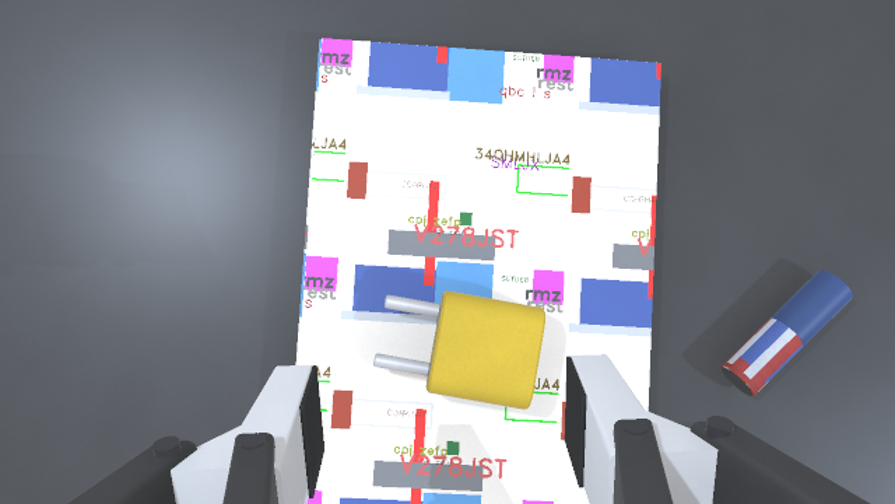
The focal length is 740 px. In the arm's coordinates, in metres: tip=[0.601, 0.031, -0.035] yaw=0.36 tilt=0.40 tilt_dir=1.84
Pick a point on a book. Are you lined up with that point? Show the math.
Book: pixel (480, 219)
Where the gripper would land: (435, 377)
Gap right in the picture ≈ 0.018 m
Gap up in the picture ≈ 0.051 m
Picture right, in the arm's axes = (cos(yaw), sin(yaw)) = (cos(0.36), sin(0.36)) = (0.936, 0.352)
Picture up, in the arm's axes = (-sin(yaw), cos(yaw)) = (-0.352, 0.936)
Move = gap right * picture right + gap up * picture up = 0.018 * (0.936, 0.352) + 0.051 * (-0.352, 0.936) = (-0.001, 0.054) m
Goal = tip + move = (0.601, 0.031) + (-0.001, 0.054) = (0.600, 0.085) m
Distance to move = sqrt((-0.001)^2 + 0.054^2) = 0.054 m
Lined up (within 0.02 m)? 0.054 >= 0.02, so no
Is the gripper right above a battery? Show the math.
Battery: pixel (786, 332)
Where the gripper would land: (435, 377)
Gap right in the picture ≈ 0.122 m
Gap up in the picture ≈ 0.009 m
Picture right, in the arm's axes = (cos(yaw), sin(yaw)) = (cos(0.36), sin(0.36)) = (0.936, 0.352)
Picture up, in the arm's axes = (-sin(yaw), cos(yaw)) = (-0.352, 0.936)
Move = gap right * picture right + gap up * picture up = 0.122 * (0.936, 0.352) + 0.009 * (-0.352, 0.936) = (0.111, 0.051) m
Goal = tip + move = (0.601, 0.031) + (0.111, 0.051) = (0.712, 0.082) m
Distance to move = sqrt(0.111^2 + 0.051^2) = 0.122 m
Lined up (within 0.02 m)? 0.122 >= 0.02, so no
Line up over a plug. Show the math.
Plug: pixel (476, 349)
Where the gripper would land: (435, 377)
Gap right in the picture ≈ 0.013 m
Gap up in the picture ≈ 0.008 m
Picture right, in the arm's axes = (cos(yaw), sin(yaw)) = (cos(0.36), sin(0.36)) = (0.936, 0.352)
Picture up, in the arm's axes = (-sin(yaw), cos(yaw)) = (-0.352, 0.936)
Move = gap right * picture right + gap up * picture up = 0.013 * (0.936, 0.352) + 0.008 * (-0.352, 0.936) = (0.009, 0.012) m
Goal = tip + move = (0.601, 0.031) + (0.009, 0.012) = (0.610, 0.043) m
Distance to move = sqrt(0.009^2 + 0.012^2) = 0.015 m
Lined up already (within 0.02 m)? 0.015 < 0.02, so yes
